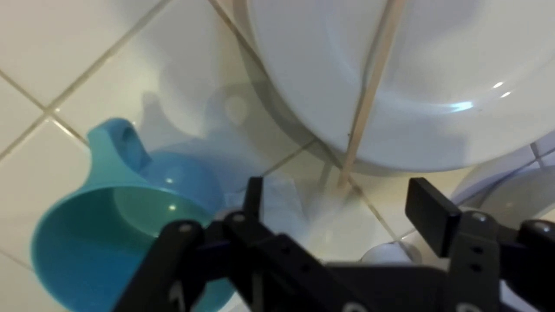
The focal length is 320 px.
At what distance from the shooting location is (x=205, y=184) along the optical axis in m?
0.173

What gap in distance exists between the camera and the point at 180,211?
215 millimetres

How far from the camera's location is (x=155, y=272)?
0.090m

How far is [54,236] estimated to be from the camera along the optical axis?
6.11 inches

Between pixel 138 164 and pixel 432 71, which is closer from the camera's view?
pixel 138 164

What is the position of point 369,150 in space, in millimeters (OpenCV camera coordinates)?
(52, -4, 183)

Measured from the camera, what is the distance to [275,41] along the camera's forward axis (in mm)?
153

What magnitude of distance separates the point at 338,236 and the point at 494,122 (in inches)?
5.02

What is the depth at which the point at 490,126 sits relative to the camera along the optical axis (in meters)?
0.183

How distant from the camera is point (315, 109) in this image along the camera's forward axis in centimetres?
17.0

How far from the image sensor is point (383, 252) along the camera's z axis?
0.243 meters

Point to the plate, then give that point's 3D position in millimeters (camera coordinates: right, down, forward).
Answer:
(303, 65), at (13, -46, 161)

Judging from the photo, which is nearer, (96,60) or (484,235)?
(484,235)

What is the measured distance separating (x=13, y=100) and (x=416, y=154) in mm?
233

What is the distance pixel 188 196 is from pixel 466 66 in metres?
0.165

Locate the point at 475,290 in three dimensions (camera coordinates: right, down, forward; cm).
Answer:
(4.6, 3.2, 7.5)

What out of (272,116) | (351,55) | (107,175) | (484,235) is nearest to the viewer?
(484,235)

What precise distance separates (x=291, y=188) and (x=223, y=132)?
0.061 metres
